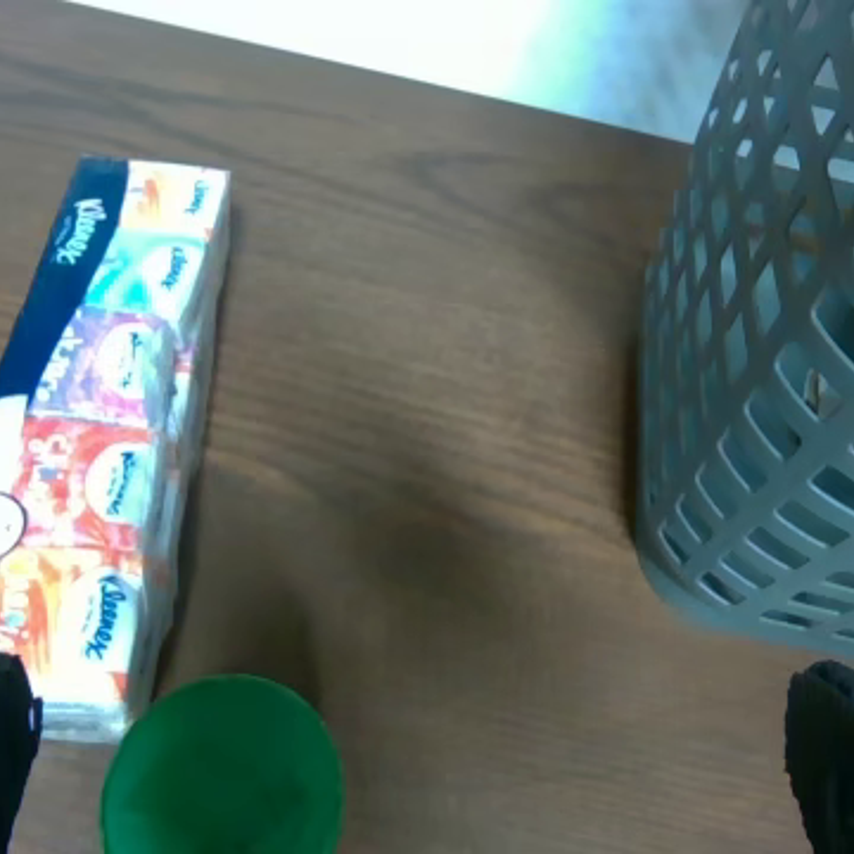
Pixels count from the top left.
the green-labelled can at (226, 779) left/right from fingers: Left by 5 cm
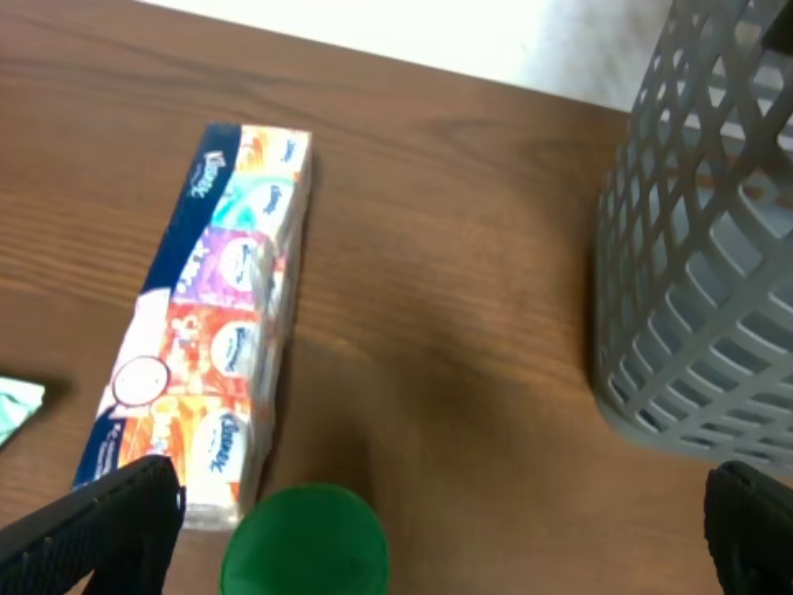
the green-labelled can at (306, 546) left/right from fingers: Left by 5 cm
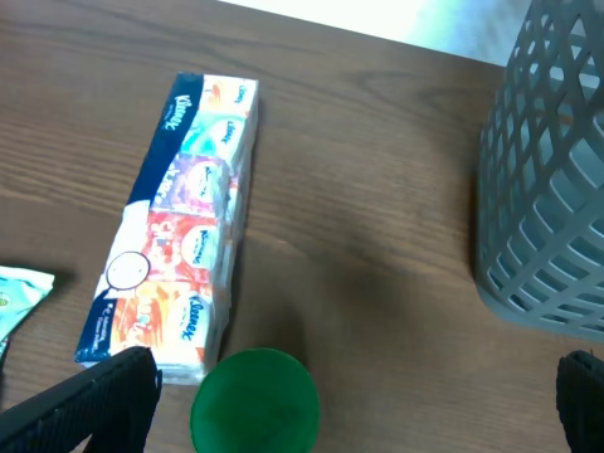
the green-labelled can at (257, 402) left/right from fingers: Left by 5 cm
